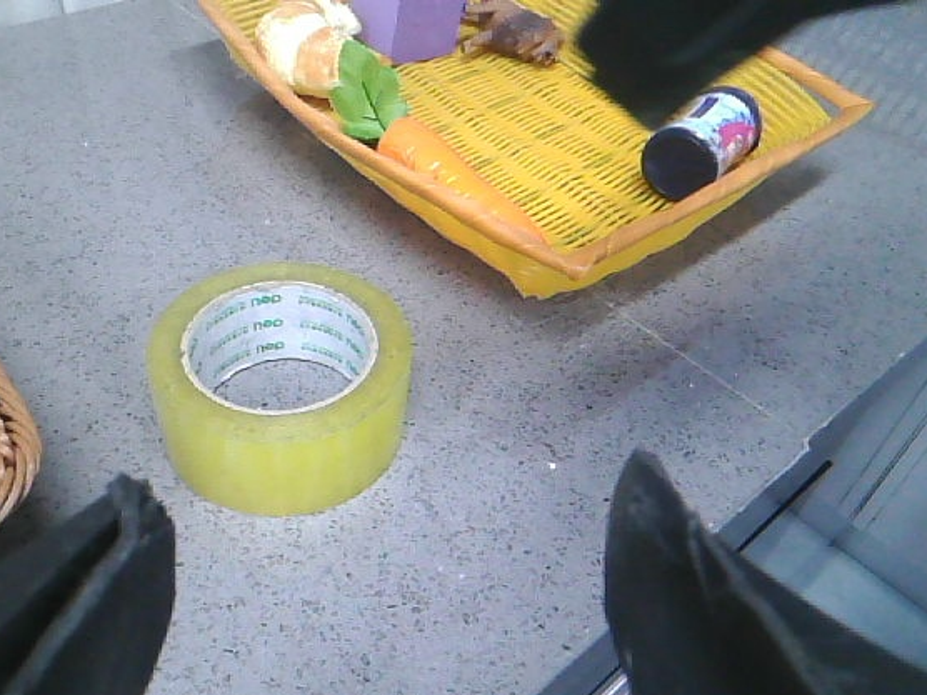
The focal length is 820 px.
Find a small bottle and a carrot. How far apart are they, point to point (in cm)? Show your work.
Small bottle: pixel (701, 142), depth ≈ 47.5 cm
Carrot: pixel (447, 165), depth ≈ 46.7 cm
Gap across the image ≈ 14.7 cm
Depth gap = 47.5 − 46.7 = 0.8 cm
Distance = √(gap across the image² + depth gap²) = √(14.7² + 0.8²) = 14.7 cm
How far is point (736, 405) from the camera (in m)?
0.400
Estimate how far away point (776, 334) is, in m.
0.440
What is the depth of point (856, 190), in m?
0.547
